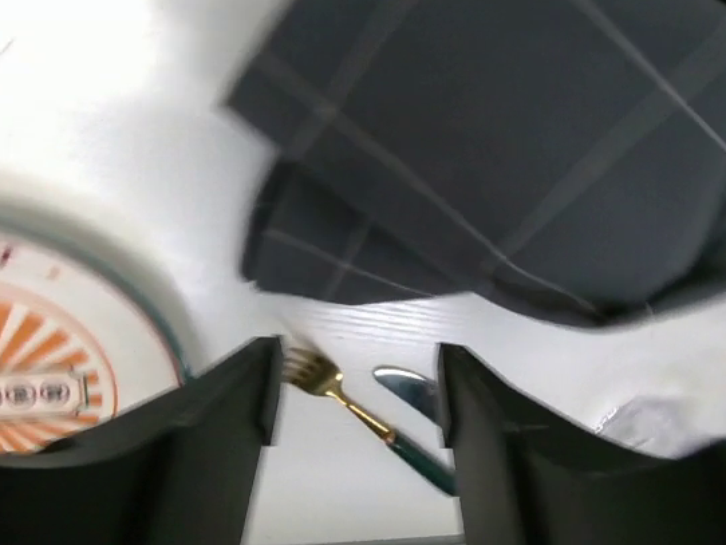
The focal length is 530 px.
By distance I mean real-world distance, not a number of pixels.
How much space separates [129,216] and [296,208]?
0.238 feet

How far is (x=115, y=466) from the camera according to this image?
0.212ft

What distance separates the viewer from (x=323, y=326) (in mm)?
283

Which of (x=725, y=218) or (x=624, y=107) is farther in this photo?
(x=725, y=218)

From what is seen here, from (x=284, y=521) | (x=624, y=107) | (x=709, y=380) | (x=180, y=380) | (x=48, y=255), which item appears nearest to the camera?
(x=624, y=107)

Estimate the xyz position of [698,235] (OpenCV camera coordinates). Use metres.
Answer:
(0.151, -0.017, 0.231)

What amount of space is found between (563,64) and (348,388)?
0.201 m

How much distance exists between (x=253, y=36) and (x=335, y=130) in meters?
0.051

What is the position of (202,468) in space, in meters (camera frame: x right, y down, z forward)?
(-0.029, 0.035, 0.095)

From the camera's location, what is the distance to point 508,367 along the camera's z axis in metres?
0.336

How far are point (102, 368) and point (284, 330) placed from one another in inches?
3.53

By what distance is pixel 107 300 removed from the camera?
0.242 meters

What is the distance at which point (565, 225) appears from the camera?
22.3cm

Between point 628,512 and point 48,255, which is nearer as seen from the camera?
point 628,512

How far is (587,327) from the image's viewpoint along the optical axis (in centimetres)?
25.6

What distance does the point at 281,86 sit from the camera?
21.3cm

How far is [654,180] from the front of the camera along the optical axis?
20.8 centimetres

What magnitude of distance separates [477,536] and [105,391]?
221 millimetres

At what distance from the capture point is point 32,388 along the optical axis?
0.818 ft

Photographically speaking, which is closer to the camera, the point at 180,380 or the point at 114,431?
the point at 114,431

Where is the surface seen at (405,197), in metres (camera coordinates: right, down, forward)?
(0.018, -0.031, 0.221)

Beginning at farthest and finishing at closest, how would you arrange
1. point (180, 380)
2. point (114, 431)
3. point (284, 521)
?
point (284, 521)
point (180, 380)
point (114, 431)

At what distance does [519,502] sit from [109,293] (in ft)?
0.707
